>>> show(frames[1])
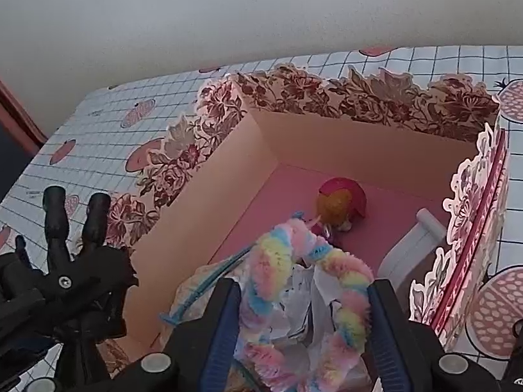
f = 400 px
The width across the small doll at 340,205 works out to 3.8 cm.
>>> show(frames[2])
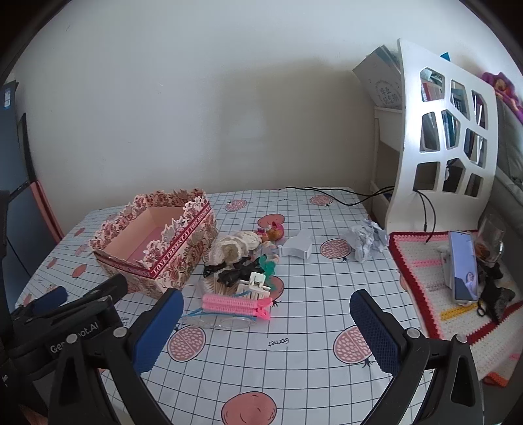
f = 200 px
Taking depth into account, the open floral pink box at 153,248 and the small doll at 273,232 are 24.3 cm apart.
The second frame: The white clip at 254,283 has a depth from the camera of 30.2 cm.
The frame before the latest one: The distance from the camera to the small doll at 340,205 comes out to 29.0 cm.
